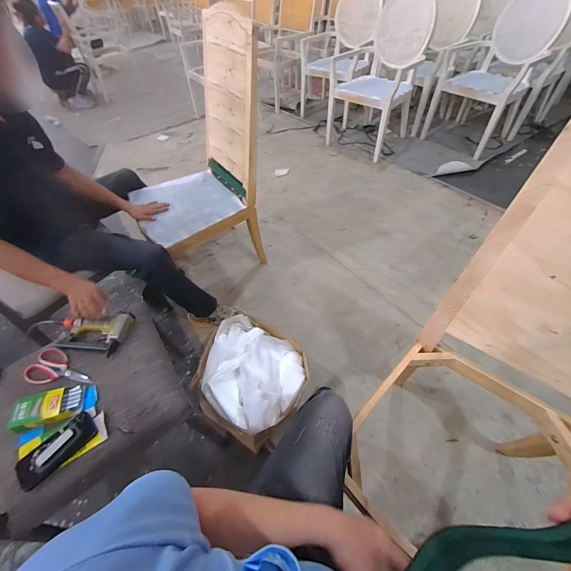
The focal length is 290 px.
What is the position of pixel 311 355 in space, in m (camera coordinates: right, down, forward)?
(0.116, 0.316, 1.304)

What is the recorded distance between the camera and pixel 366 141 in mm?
2468

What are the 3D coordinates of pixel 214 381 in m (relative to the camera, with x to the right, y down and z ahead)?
(-0.248, 0.336, 1.005)

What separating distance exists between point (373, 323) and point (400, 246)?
617 mm

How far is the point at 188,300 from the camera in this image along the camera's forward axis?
4.089ft

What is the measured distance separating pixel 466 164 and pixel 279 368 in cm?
207.6

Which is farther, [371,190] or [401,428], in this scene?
[371,190]

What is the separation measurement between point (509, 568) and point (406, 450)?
14.05 inches

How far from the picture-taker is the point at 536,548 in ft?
1.104

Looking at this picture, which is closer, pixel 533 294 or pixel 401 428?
pixel 533 294

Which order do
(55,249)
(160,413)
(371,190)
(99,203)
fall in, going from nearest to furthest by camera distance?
(160,413) < (55,249) < (99,203) < (371,190)

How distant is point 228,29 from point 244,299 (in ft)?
3.612

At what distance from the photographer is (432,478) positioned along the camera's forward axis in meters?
0.989

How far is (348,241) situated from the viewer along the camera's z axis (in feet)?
5.705

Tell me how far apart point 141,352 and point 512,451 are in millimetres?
1228

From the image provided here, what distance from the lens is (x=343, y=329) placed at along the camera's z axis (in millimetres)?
1357

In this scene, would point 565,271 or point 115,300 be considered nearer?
point 565,271

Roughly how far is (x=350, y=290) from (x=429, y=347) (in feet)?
2.156

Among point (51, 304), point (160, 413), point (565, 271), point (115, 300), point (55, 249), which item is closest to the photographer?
point (565, 271)

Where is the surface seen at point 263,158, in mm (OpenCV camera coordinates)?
(-183, -1043, 2331)

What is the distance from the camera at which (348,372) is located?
48.88 inches

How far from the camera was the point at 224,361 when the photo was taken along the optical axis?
1.085 m

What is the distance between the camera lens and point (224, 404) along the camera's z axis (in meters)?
0.941
